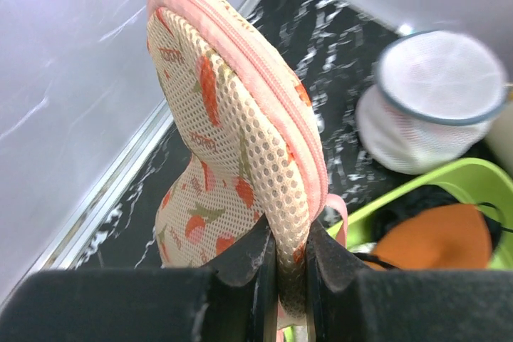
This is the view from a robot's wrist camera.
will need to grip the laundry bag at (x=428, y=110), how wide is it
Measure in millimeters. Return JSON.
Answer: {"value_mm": 163}
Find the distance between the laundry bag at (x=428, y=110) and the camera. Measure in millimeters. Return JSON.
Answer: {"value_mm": 359}
